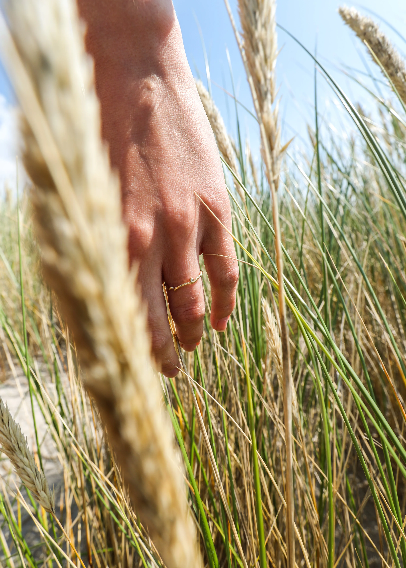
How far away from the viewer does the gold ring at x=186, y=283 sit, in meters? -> About 0.189 meters from the camera.
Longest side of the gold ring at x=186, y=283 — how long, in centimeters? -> It comes to about 1.8 centimeters.
